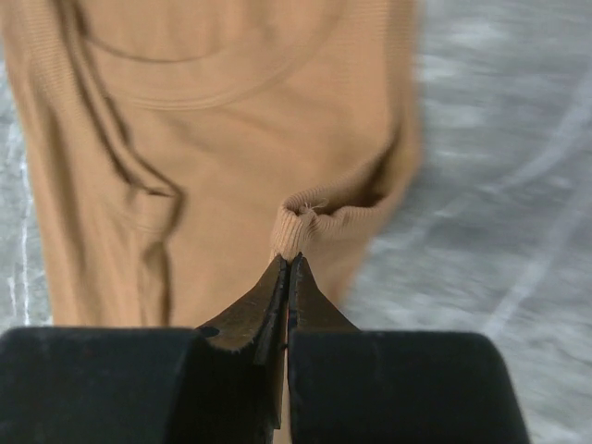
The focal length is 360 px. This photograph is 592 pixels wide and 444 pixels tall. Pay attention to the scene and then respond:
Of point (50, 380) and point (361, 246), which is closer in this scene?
point (50, 380)

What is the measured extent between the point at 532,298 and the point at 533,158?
0.071 meters

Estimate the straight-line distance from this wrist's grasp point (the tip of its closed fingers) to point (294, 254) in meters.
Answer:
0.005

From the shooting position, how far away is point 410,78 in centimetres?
16.4

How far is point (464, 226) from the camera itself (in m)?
0.179

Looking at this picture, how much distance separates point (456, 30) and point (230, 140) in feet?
0.387

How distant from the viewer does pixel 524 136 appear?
0.161 m

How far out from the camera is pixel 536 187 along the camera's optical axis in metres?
0.166

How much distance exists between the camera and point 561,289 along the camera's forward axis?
17.7cm

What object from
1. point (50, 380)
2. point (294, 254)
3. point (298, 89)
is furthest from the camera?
point (298, 89)

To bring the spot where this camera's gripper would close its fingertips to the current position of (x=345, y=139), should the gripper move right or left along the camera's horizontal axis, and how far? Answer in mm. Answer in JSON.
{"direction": "right", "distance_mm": 26}

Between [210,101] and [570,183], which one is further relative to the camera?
[210,101]

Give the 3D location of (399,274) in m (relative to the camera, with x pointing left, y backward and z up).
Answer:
(-0.051, -0.194, -0.029)

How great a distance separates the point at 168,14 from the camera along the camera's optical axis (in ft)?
0.596

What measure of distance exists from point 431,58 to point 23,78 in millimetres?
220

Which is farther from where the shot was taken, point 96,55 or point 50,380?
point 96,55

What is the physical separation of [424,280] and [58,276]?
237 millimetres

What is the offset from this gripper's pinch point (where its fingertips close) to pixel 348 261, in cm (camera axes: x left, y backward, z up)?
(-2.9, -4.2, -0.3)

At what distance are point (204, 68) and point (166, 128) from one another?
4.0cm

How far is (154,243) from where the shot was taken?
0.216 metres

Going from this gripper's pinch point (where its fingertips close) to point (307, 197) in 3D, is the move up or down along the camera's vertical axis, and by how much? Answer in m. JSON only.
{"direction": "up", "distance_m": 0.028}

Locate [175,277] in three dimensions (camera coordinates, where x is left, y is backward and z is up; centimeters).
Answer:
(8.0, -22.7, -3.6)

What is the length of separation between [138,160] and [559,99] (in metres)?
0.210

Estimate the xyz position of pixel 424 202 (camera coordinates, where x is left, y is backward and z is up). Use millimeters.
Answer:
(-60, -180, 9)

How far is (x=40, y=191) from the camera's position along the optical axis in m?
0.225

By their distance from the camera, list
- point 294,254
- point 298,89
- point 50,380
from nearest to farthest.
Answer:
1. point 50,380
2. point 294,254
3. point 298,89

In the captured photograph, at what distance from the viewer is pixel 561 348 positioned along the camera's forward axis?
185 millimetres
